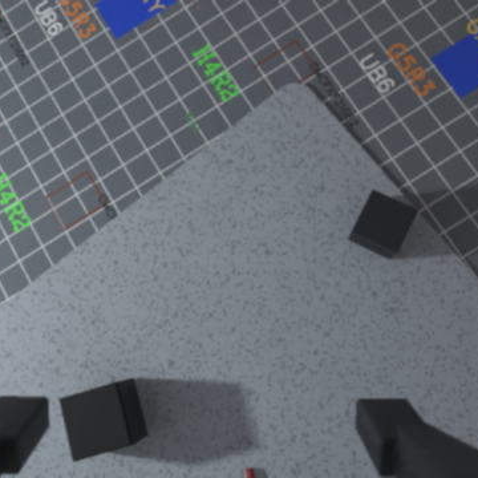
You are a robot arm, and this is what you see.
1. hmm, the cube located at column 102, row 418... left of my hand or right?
Left, as far as I can tell.
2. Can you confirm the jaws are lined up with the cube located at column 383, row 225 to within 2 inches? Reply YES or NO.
NO
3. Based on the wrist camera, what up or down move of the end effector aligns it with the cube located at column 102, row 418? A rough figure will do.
Looks like 4 inches down.
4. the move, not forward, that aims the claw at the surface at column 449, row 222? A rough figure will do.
The offset is 6 inches to the right and 1 inch up.
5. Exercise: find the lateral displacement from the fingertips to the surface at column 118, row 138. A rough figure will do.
From here, 3 inches to the left.
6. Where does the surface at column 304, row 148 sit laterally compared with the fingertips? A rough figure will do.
From here, 2 inches to the right.
